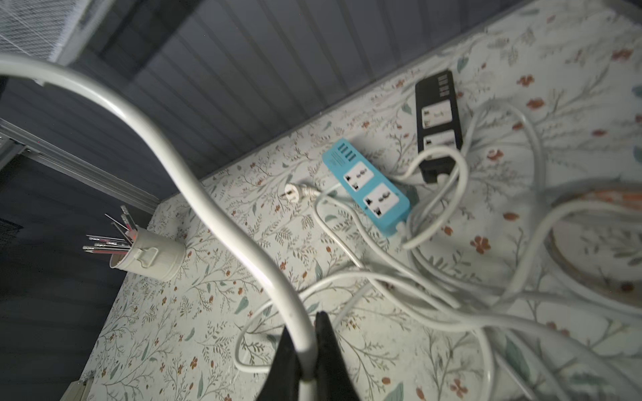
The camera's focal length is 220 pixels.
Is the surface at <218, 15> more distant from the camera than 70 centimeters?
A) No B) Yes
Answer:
A) No
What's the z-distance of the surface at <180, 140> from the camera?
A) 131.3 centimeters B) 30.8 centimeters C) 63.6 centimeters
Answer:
C) 63.6 centimeters
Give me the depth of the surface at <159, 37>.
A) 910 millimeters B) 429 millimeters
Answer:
B) 429 millimeters
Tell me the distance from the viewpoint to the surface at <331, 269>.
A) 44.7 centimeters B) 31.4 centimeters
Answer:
B) 31.4 centimeters
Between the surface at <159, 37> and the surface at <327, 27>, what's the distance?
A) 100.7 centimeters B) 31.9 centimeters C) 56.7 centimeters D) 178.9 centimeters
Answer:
B) 31.9 centimeters
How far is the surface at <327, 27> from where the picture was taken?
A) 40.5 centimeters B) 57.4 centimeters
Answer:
A) 40.5 centimeters
